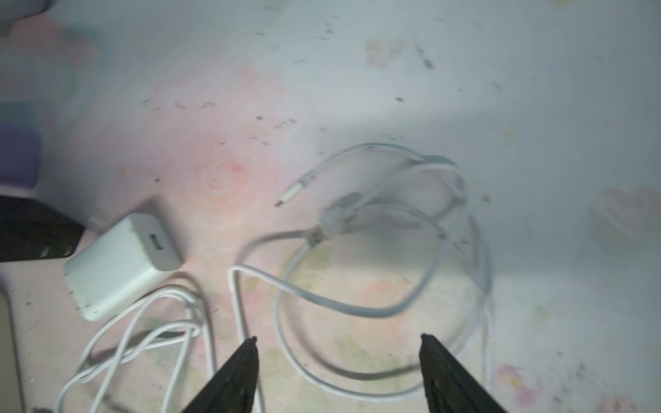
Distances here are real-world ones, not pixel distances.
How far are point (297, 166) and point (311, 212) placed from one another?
0.036m

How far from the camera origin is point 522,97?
6.59 inches

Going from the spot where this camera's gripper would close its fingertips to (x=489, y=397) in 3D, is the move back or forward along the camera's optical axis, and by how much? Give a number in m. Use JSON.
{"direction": "back", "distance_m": 0.030}

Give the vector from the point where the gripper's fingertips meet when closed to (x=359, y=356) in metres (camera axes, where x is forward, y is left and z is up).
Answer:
(0.067, -0.017, -0.042)

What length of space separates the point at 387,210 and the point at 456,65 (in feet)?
0.378

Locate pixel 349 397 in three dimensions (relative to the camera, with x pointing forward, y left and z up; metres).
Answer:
(0.159, -0.011, -0.118)

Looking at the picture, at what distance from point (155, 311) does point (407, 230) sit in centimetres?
20.3

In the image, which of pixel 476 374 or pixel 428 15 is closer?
pixel 476 374

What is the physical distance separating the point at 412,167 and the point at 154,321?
0.227m

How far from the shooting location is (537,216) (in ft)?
0.519

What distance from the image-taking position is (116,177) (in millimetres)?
197

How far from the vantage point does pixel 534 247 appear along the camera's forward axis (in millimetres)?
157

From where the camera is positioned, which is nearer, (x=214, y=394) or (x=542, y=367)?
(x=214, y=394)

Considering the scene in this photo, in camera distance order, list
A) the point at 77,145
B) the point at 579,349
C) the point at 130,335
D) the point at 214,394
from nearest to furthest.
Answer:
1. the point at 214,394
2. the point at 579,349
3. the point at 130,335
4. the point at 77,145

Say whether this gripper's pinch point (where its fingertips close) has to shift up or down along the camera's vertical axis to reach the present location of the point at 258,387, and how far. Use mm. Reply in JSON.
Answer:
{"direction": "down", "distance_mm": 66}

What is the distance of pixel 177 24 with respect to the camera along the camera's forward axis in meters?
0.205

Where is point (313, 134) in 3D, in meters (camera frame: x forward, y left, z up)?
(0.181, 0.015, 0.058)

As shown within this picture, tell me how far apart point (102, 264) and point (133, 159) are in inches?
3.27

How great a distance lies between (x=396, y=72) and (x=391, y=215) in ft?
0.341

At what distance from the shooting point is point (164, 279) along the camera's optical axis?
18.3 centimetres

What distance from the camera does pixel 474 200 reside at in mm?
164

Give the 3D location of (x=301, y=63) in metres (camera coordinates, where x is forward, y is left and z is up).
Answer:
(0.188, 0.026, 0.114)

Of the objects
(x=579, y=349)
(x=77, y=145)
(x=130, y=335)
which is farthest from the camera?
(x=77, y=145)

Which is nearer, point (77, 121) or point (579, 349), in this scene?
point (579, 349)

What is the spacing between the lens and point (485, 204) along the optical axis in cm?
16.2

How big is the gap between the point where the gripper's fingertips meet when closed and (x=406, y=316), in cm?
8.4

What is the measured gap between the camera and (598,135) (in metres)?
0.160
